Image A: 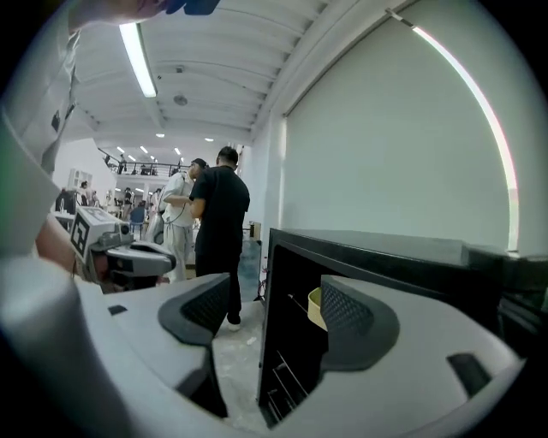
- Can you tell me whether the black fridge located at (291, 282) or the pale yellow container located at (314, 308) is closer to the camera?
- the pale yellow container
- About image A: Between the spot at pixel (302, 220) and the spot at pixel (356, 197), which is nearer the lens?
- the spot at pixel (356, 197)
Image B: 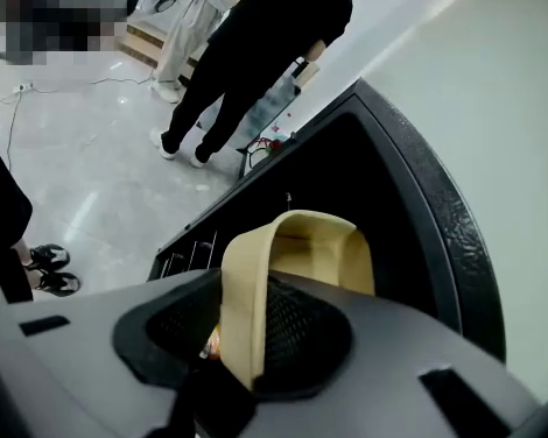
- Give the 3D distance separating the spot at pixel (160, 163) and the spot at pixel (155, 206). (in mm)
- 318 millimetres
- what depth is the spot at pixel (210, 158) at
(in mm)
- 1286 millimetres
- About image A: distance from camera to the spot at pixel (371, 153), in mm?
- 587 millimetres
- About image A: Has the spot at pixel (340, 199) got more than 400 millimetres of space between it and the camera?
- yes
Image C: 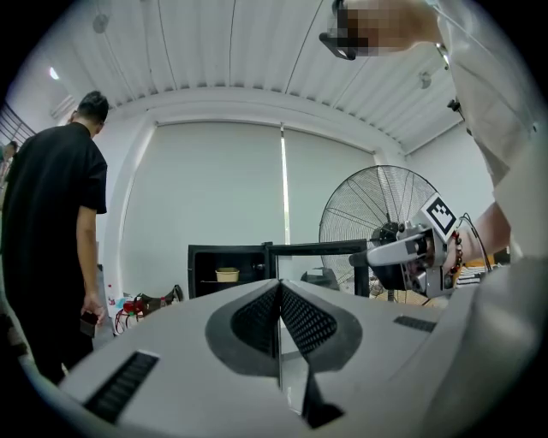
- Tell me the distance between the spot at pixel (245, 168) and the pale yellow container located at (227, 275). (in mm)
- 1076 millimetres
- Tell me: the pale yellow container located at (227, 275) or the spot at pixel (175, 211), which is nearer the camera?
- the pale yellow container located at (227, 275)
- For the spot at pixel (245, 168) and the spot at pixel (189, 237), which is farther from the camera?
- the spot at pixel (245, 168)
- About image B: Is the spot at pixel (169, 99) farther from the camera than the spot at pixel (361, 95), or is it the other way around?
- the spot at pixel (169, 99)
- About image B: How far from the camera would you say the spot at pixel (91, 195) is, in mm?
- 617 millimetres
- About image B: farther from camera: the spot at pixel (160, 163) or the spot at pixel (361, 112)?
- the spot at pixel (160, 163)
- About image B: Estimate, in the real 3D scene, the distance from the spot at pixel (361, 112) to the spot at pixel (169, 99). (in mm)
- 1664 millimetres
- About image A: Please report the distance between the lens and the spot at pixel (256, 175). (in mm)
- 1911 millimetres
